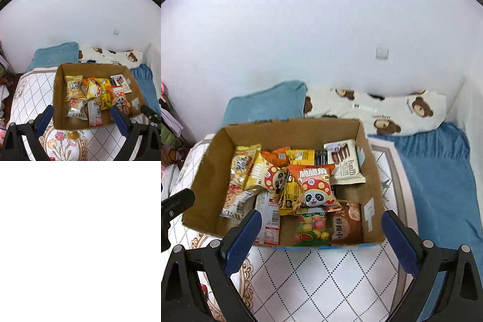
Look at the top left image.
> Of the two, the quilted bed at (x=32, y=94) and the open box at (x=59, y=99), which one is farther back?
the quilted bed
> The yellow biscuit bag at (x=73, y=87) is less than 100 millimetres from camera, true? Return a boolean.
false
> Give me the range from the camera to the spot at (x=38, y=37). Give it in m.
around 0.882 metres
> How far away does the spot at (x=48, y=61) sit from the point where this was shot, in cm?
around 96.9 centimetres
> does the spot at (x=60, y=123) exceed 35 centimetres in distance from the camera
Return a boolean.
false
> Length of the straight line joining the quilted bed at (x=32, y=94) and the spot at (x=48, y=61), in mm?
around 746 millimetres
